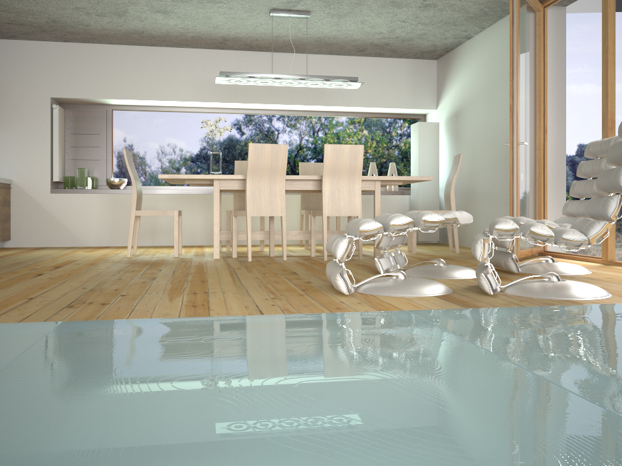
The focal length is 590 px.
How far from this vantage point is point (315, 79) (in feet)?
19.6

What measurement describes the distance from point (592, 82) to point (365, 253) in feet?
49.0

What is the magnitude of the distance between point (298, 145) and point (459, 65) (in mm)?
2305

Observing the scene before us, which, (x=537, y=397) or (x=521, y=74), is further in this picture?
(x=521, y=74)

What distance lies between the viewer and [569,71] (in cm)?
1776

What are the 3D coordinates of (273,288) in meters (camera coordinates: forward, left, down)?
(3.34, 0.21, 0.31)

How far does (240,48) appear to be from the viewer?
23.8 ft

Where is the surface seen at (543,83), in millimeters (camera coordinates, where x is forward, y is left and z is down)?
(5689, -2265, -1451)

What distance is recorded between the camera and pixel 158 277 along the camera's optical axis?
12.7 feet

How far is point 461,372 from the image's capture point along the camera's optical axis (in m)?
1.63

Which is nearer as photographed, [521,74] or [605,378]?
[605,378]

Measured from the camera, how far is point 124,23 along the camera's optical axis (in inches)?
246

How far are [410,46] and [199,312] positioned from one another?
5535 mm

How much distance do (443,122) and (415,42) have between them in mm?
1156

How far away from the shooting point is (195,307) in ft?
8.88

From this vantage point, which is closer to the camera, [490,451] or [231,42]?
[490,451]

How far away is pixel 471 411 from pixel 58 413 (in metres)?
0.91

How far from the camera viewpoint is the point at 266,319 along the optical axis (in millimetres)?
2398

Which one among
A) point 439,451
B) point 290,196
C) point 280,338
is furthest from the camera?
point 290,196

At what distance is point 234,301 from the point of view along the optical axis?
2883 mm

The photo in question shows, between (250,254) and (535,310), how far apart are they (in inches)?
113

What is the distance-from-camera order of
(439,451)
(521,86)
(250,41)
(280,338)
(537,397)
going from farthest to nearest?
(250,41) → (521,86) → (280,338) → (537,397) → (439,451)

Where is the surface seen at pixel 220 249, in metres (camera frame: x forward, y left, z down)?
(6.26, 0.96, 0.18)
